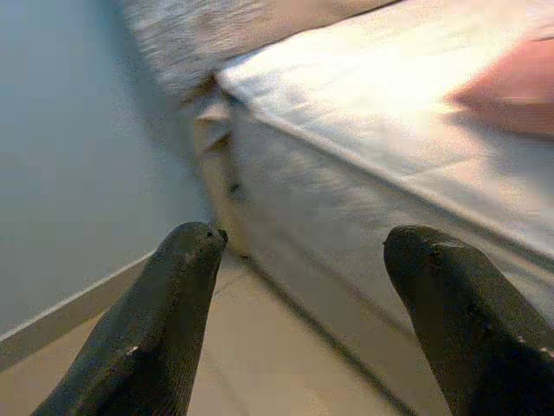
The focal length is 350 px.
**Question:** Identify the one closer to the camera: the spot at pixel column 262, row 74 or the spot at pixel column 310, row 314.
**Answer:** the spot at pixel column 262, row 74

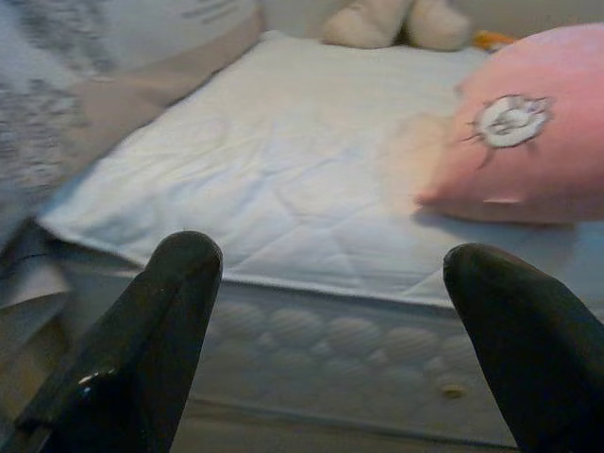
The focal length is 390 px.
**Question:** Identify the one closer to the camera: the spot at pixel column 425, row 264 or the spot at pixel column 153, row 111.
**Answer:** the spot at pixel column 425, row 264

